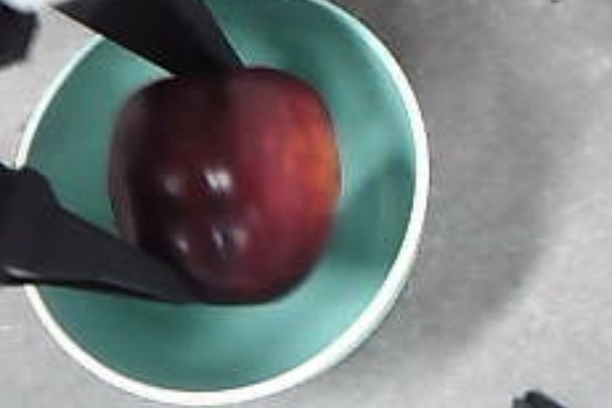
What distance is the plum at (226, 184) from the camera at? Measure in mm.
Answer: About 280 mm from the camera.
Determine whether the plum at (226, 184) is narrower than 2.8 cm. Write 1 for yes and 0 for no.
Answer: 0
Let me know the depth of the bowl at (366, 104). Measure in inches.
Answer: Its depth is about 13.1 in.
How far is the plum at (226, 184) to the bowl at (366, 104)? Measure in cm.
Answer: It comes to 7.1 cm.
